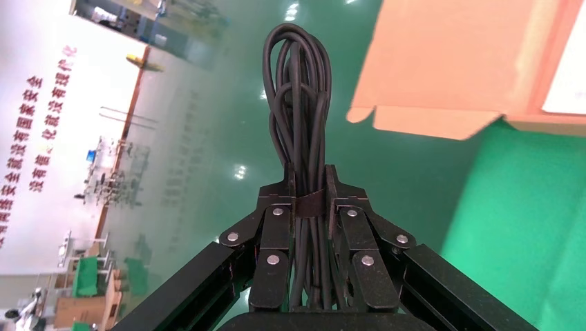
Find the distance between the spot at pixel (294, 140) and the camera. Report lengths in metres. 0.153
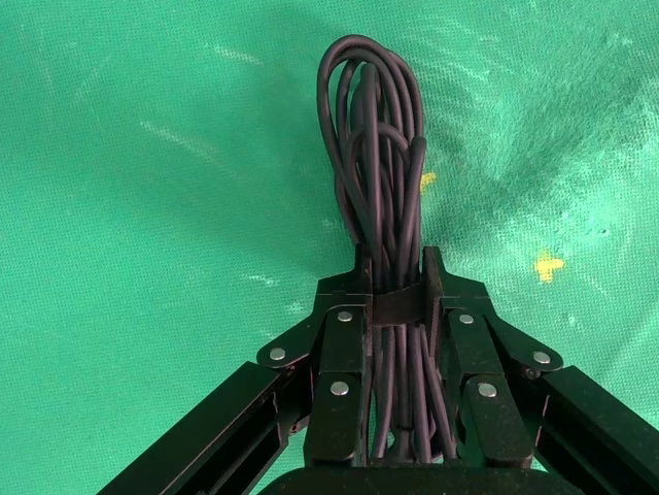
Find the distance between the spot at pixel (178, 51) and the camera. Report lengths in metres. 0.178
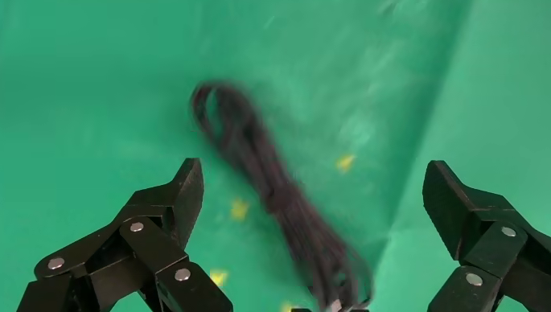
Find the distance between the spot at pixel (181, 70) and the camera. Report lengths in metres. 0.270
